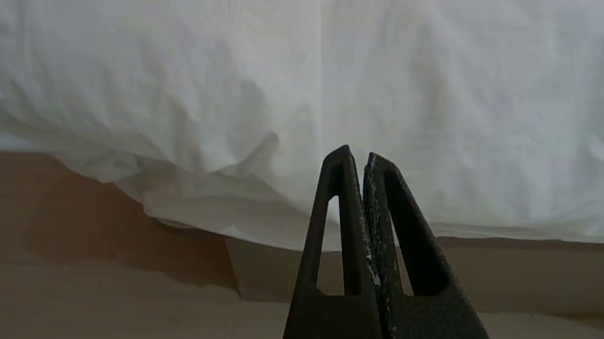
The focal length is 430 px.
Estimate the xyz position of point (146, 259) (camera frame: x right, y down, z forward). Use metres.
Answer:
(-0.327, 0.192, 0.912)

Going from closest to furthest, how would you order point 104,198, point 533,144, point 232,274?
point 533,144 → point 232,274 → point 104,198

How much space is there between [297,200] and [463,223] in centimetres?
17.1

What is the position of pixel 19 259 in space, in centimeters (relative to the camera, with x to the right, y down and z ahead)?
(-60.0, 19.2, 93.5)

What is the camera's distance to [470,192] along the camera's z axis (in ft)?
1.28

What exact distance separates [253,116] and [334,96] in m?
0.08

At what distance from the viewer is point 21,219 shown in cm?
101.7

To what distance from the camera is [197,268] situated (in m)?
0.89

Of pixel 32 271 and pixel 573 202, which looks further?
pixel 32 271

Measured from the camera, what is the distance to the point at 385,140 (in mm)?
396

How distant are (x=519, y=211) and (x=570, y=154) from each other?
0.231ft

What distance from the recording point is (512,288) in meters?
0.71

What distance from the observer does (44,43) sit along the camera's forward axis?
39.0 cm

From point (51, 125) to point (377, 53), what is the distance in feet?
1.03

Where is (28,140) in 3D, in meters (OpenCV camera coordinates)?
(-0.283, -0.029, 0.460)

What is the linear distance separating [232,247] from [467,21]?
1.620 feet

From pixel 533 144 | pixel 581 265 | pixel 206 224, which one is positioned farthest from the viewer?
pixel 581 265

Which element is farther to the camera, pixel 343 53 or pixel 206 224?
pixel 206 224

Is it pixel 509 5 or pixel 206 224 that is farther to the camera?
pixel 206 224

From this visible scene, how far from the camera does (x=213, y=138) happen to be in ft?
1.24

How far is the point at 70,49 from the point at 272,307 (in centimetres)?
58.0

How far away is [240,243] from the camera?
692mm

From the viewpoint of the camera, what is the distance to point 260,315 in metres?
0.80
